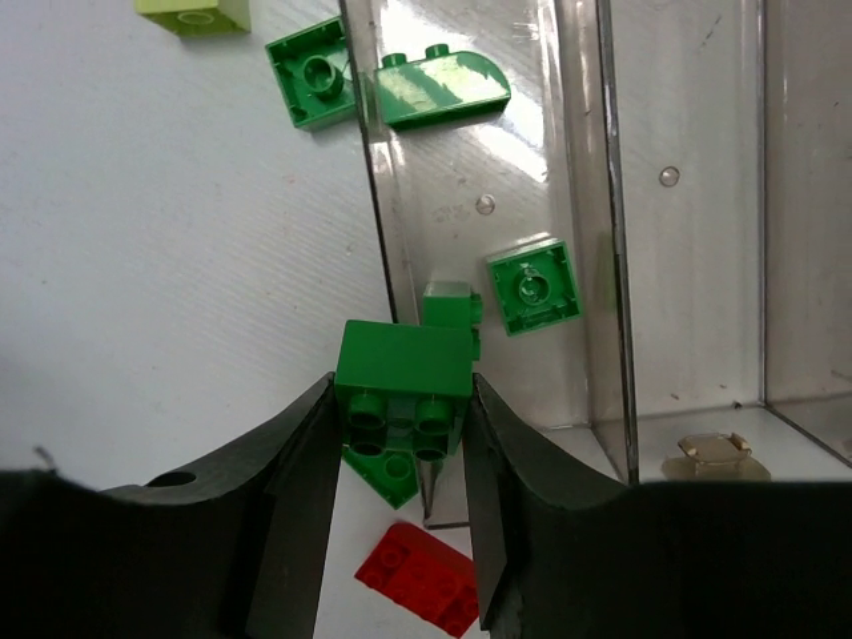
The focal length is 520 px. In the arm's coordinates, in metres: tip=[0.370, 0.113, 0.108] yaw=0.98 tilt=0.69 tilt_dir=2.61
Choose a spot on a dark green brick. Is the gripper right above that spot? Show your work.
Dark green brick: at (404, 362)
Where the gripper would land: (404, 385)
Offset right in the image ≈ 0.002 m
Offset up in the image ≈ 0.015 m
Image right, in the arm's axes = (cos(yaw), sin(yaw)) = (cos(0.98), sin(0.98)) = (0.557, 0.830)
Image up, in the arm's axes = (-sin(yaw), cos(yaw)) = (-0.830, 0.557)
Move = offset right × image right + offset up × image up = 0.002 × (0.557, 0.830) + 0.015 × (-0.830, 0.557) = (-0.011, 0.010) m
Target = tip + move = (0.370, 0.113) + (-0.011, 0.010) = (0.359, 0.123) m
Length of the move = √((-0.011)² + 0.010²) = 0.015 m
Lined up (within 0.02 m)? 0.015 < 0.02, so yes
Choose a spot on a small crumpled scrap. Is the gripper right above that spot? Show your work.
Small crumpled scrap: at (712, 453)
Where the gripper would land: (404, 385)
Offset right in the image ≈ 0.120 m
Offset up in the image ≈ -0.046 m
Image right, in the arm's axes = (cos(yaw), sin(yaw)) = (cos(0.98), sin(0.98)) = (0.557, 0.830)
Image up, in the arm's axes = (-sin(yaw), cos(yaw)) = (-0.830, 0.557)
Move = offset right × image right + offset up × image up = 0.120 × (0.557, 0.830) + (-0.046) × (-0.830, 0.557) = (0.105, 0.074) m
Target = tip + move = (0.370, 0.113) + (0.105, 0.074) = (0.475, 0.187) m
Length of the move = √(0.105² + 0.074²) = 0.128 m
Lined up (within 0.02 m)? 0.128 ≥ 0.02, so no
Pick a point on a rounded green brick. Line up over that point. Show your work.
Rounded green brick: at (437, 92)
Where the gripper would land: (404, 385)
Offset right in the image ≈ 0.006 m
Offset up in the image ≈ 0.092 m
Image right, in the arm's axes = (cos(yaw), sin(yaw)) = (cos(0.98), sin(0.98)) = (0.557, 0.830)
Image up, in the arm's axes = (-sin(yaw), cos(yaw)) = (-0.830, 0.557)
Move = offset right × image right + offset up × image up = 0.006 × (0.557, 0.830) + 0.092 × (-0.830, 0.557) = (-0.073, 0.056) m
Target = tip + move = (0.370, 0.113) + (-0.073, 0.056) = (0.297, 0.169) m
Length of the move = √((-0.073)² + 0.056²) = 0.092 m
Lined up before the move (within 0.02 m)? 0.092 ≥ 0.02, so no
